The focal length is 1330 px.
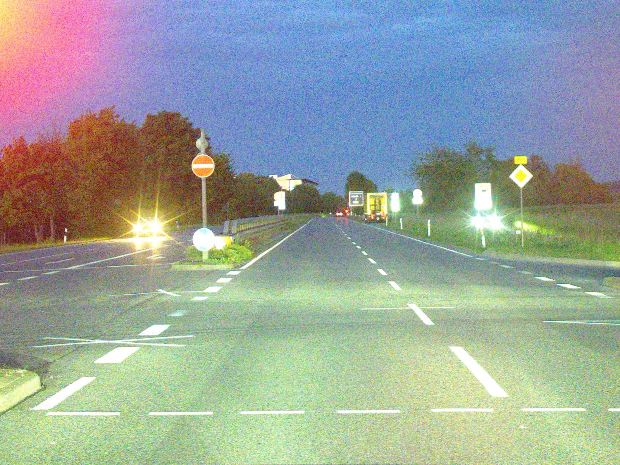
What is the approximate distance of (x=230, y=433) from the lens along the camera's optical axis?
9.09m

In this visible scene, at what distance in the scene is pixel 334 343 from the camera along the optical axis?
15361 mm

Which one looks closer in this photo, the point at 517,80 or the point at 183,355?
the point at 183,355

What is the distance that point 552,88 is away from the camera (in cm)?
4557

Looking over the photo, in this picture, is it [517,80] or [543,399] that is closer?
[543,399]

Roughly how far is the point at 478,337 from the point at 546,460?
796cm

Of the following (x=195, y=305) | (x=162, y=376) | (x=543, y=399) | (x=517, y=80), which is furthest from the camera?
(x=517, y=80)

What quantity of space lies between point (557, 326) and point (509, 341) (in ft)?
8.12

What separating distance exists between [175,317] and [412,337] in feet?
14.2

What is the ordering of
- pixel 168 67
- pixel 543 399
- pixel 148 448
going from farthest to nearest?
pixel 168 67
pixel 543 399
pixel 148 448

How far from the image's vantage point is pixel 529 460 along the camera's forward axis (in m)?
8.13

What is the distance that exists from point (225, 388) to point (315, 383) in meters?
0.81

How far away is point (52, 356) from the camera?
13846 millimetres

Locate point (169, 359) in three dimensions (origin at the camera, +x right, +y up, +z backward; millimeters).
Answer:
(-1447, -1303, -13757)

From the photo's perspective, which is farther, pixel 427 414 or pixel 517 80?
pixel 517 80

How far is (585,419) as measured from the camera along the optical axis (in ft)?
31.9

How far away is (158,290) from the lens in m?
26.0

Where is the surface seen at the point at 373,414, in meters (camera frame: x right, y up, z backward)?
(0.47, -1.35, -9.94)

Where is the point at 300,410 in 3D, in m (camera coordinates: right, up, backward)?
(-0.07, -1.36, -10.21)

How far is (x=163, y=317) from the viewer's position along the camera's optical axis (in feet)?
62.9

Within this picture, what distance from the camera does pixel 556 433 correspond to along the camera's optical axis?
9.17m

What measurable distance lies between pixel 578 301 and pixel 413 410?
1300cm

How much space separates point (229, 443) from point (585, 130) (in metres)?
38.3
